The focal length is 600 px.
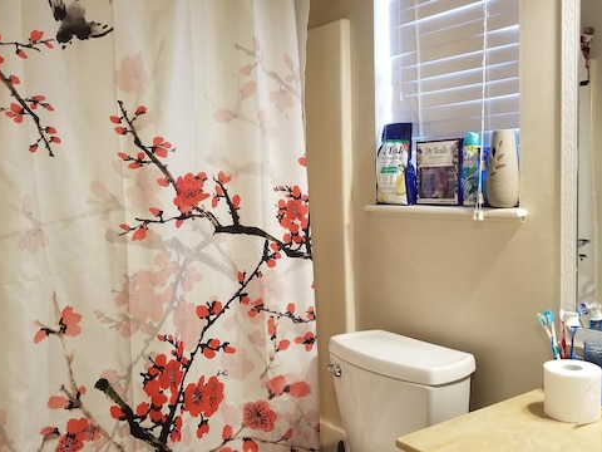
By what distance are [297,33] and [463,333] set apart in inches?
40.3

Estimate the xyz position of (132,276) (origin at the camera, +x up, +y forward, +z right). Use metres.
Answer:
(-0.13, 1.54, -0.43)

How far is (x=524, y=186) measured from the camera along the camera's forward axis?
1.45 meters

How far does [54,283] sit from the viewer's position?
57.0 inches

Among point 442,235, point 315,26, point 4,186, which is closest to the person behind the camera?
point 4,186

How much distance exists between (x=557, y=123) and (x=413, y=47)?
0.55 metres

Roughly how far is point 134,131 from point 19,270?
17.0 inches

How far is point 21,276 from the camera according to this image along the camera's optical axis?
4.56 ft

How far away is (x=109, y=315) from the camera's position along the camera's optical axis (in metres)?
1.52

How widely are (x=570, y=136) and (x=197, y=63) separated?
973 millimetres

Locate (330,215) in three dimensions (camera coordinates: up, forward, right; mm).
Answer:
(35, 1984, 98)

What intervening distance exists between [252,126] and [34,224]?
0.64 metres

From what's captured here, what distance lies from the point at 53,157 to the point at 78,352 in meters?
0.47

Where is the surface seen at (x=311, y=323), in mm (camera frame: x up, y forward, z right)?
(-301, 1862, 34)

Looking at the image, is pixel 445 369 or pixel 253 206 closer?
pixel 445 369

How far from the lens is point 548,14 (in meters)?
1.37

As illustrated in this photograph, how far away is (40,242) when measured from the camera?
1.42 meters

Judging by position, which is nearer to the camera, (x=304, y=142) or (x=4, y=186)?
(x=4, y=186)

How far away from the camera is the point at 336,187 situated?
76.7 inches

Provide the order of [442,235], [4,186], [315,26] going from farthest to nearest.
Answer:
1. [315,26]
2. [442,235]
3. [4,186]

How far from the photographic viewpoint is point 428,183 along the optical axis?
5.54 feet

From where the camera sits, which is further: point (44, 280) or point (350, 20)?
point (350, 20)

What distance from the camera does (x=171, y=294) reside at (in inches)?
62.9
